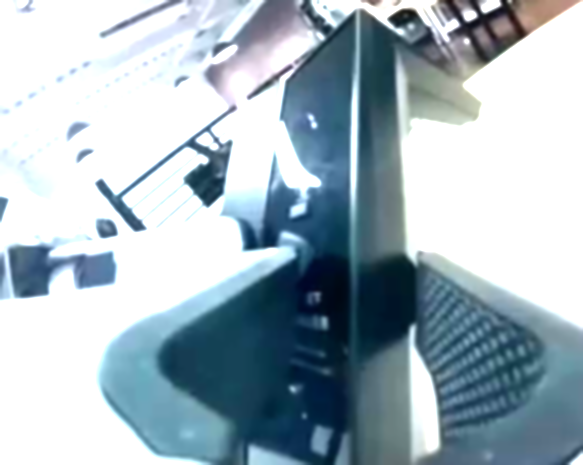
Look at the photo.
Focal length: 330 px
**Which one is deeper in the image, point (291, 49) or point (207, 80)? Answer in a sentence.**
Measured from the camera, the farther of point (207, 80) and point (291, 49) is point (207, 80).

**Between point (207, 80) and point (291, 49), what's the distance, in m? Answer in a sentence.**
The distance of point (207, 80) from point (291, 49) is about 1.74 m.

